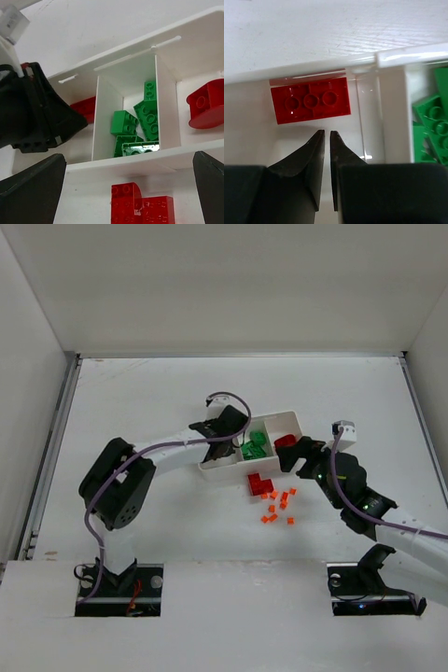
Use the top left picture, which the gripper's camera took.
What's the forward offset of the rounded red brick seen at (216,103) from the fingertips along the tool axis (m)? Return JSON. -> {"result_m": 0.09}
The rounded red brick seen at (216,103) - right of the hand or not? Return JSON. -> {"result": true}
